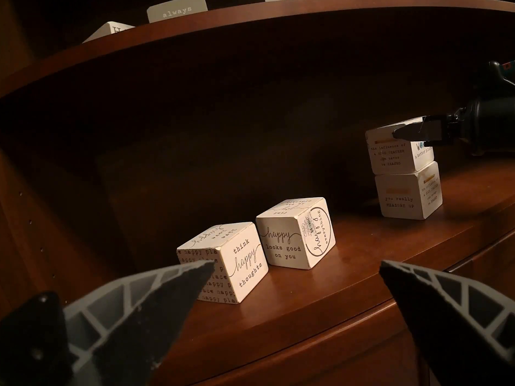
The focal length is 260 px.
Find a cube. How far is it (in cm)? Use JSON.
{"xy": [233, 245], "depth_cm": 31.6}
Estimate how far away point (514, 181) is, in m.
0.430
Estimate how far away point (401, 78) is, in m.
0.601
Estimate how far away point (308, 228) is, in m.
0.348
